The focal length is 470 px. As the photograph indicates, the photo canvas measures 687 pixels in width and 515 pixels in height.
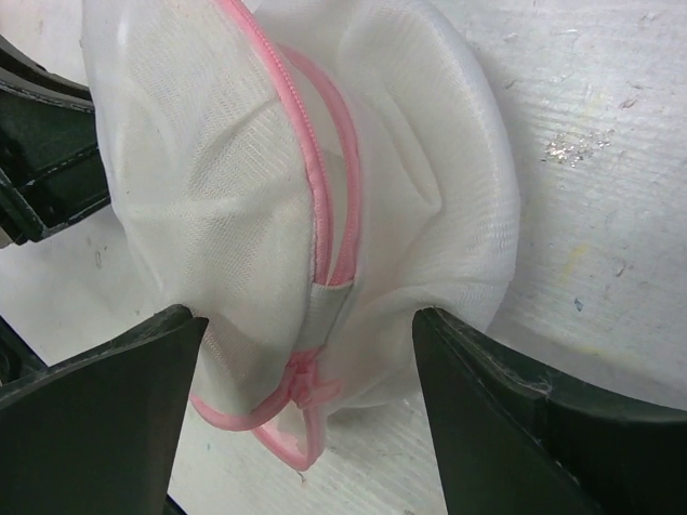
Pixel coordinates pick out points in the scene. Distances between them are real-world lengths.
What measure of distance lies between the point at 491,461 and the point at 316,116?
3.38 inches

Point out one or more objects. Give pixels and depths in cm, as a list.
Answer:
- laundry bag [206, 181]: 12.1 cm
- pink zipper [290, 106]: 11.0 cm

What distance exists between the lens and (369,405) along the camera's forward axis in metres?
0.18

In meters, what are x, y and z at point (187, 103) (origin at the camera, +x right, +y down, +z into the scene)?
(-0.040, -0.040, 0.119)

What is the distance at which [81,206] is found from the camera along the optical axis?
20.8 cm

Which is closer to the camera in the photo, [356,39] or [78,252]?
[356,39]

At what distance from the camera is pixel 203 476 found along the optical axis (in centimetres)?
26.2

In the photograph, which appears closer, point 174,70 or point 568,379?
point 568,379

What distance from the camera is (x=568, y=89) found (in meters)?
0.16

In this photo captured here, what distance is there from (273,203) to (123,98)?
55 millimetres

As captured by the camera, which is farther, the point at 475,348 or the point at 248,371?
the point at 248,371

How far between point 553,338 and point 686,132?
0.241ft

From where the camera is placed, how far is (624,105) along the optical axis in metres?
0.15

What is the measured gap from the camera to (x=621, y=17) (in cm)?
14.9

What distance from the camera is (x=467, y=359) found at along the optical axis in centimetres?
10.4

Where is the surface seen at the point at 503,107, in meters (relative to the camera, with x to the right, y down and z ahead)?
(0.056, -0.053, 0.168)

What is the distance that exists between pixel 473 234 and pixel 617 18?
8.2 centimetres

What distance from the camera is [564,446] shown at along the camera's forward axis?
66mm
